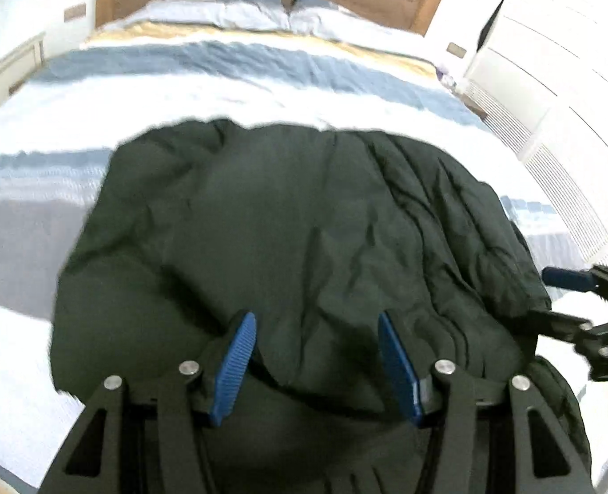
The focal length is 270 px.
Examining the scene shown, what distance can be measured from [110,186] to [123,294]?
124 millimetres

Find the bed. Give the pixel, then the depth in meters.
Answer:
(241, 91), 0.518 meters

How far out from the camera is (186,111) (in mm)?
441

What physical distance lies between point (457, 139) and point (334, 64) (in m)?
0.462

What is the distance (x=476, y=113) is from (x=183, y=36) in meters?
1.668

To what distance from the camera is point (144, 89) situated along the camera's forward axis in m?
0.460

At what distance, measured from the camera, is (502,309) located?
169 millimetres

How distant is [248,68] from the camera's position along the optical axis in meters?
0.598

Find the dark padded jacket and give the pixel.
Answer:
(285,228)

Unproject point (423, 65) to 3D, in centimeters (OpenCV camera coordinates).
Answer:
(55.7, -87.1, 99.7)

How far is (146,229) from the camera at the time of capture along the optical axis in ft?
0.607

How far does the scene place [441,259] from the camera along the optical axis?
193mm

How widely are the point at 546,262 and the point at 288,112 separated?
675mm

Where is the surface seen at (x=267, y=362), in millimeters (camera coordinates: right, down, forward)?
(-20, 60, 132)

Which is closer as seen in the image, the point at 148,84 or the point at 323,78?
the point at 148,84

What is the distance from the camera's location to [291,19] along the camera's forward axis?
87.4cm

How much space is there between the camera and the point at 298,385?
0.132 m

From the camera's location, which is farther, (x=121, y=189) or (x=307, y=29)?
(x=307, y=29)

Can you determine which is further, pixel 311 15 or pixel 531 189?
pixel 311 15
